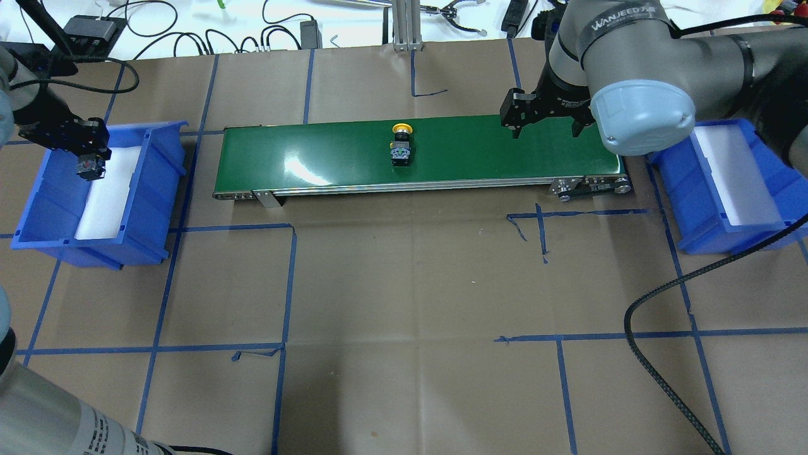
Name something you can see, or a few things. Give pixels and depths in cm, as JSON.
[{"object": "black power adapter", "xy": [311, 36], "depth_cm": 120.9}, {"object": "aluminium frame post", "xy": [407, 38], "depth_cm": 103.8}]
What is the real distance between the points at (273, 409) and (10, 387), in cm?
48.1
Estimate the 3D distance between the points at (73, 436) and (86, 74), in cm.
107.3
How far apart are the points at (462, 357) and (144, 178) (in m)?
0.66
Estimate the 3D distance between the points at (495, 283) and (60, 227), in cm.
83.8
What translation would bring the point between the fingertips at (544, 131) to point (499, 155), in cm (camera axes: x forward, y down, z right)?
17.2, 0.9, -3.4
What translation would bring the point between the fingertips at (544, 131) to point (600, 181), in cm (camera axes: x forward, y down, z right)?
14.8, 6.4, 15.3
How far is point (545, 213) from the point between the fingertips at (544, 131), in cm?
23.2
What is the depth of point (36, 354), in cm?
81.4
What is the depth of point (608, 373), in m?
0.75
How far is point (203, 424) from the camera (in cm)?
74.9
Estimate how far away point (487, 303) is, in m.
0.81
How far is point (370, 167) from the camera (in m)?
0.86
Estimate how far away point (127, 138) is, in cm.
95.2
